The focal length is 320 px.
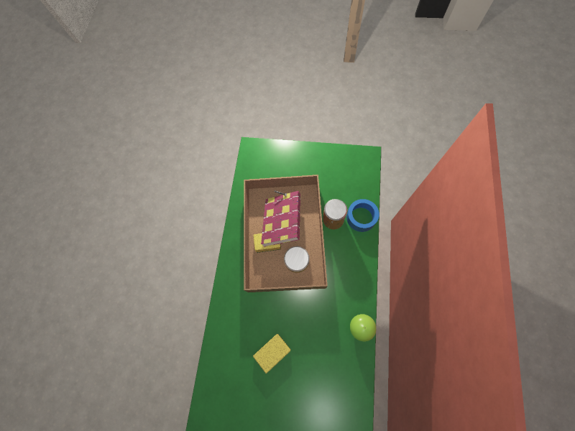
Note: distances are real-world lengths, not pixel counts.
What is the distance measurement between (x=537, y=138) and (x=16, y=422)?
143.43 inches

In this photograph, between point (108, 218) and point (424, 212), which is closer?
point (424, 212)

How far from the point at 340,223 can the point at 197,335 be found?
127.9 cm

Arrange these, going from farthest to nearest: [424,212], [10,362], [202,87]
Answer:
[202,87] → [10,362] → [424,212]

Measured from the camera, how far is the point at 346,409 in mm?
929

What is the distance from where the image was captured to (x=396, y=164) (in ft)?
7.01

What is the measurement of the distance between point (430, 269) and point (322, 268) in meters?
0.49

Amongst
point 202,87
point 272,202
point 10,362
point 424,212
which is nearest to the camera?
point 272,202

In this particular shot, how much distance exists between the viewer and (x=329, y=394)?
0.94 m

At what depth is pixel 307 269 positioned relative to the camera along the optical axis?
1065 mm

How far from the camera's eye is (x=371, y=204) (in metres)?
1.08

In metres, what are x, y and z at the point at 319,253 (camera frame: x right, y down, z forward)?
(0.109, 0.131, 1.080)

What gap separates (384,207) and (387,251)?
0.29m

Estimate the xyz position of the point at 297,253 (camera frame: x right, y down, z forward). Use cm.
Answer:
(3.5, 12.8, 104.9)

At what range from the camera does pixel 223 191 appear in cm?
215.4

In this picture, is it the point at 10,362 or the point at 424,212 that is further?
the point at 10,362

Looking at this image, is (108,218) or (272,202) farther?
(108,218)

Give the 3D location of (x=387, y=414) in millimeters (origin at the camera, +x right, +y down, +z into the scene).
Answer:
(527, 1057, 1674)

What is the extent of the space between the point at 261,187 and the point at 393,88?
1681 millimetres

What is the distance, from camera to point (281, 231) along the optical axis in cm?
102.3

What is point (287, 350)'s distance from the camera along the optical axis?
3.173 ft

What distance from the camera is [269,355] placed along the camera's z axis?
3.166 ft

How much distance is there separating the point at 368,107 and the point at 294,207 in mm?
1559
